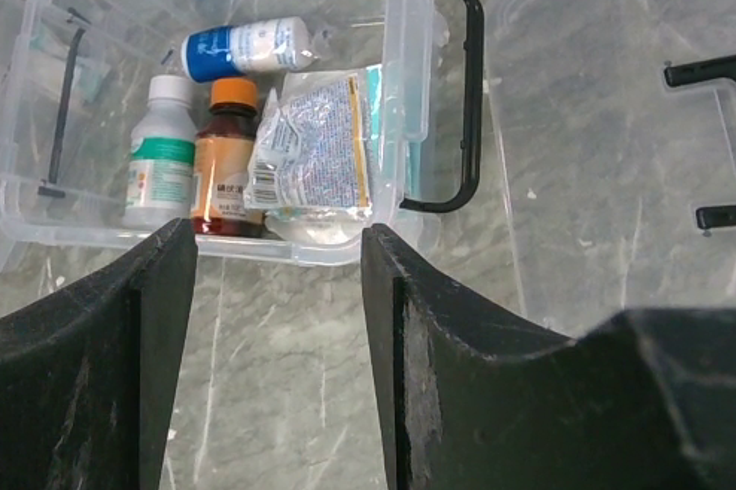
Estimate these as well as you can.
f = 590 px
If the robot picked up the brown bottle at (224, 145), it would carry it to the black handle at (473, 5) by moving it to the right in the frame.
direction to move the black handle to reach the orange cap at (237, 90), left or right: left
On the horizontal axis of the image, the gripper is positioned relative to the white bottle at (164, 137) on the right.
